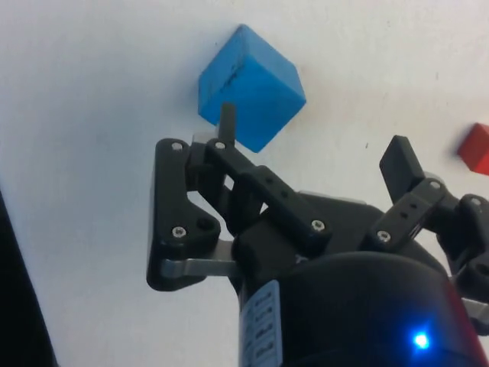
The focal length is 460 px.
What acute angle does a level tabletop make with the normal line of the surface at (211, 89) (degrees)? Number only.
1

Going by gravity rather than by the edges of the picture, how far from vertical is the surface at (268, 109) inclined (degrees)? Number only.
88

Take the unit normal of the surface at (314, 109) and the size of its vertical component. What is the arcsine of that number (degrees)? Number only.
90

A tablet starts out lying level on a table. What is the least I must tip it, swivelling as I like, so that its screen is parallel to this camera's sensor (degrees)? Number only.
38

